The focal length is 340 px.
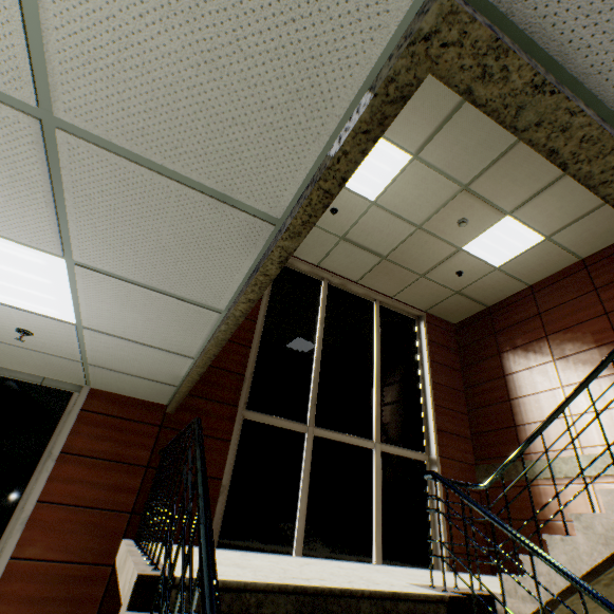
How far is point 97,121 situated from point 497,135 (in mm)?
4989

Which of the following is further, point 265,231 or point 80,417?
point 80,417

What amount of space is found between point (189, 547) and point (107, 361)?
250 cm

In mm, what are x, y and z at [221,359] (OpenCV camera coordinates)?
(-1358, 840, 5373)

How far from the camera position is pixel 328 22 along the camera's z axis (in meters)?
0.96

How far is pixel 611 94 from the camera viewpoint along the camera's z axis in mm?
1028

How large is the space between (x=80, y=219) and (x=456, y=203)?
5.40 m

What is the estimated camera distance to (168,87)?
3.79ft

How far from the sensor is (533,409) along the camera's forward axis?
617 centimetres

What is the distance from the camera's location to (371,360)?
703cm

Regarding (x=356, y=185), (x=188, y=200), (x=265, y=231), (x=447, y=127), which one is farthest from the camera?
(x=356, y=185)

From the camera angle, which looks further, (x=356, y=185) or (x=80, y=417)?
(x=356, y=185)

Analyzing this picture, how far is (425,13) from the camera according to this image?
2.85 feet

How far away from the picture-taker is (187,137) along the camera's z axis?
1304 mm

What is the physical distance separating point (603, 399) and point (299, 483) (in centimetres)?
491

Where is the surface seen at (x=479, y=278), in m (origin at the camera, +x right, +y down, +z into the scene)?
(3.60, -0.59, 7.05)

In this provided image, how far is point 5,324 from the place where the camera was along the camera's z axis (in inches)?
118

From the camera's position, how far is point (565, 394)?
5.77 meters

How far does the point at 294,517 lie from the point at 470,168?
5.79 m

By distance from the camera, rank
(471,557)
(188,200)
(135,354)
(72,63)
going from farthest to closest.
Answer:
(471,557), (135,354), (188,200), (72,63)

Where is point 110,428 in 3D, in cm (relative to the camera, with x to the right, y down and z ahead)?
(-249, 154, 430)

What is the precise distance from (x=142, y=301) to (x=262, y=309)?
12.3 ft

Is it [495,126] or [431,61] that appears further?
[495,126]
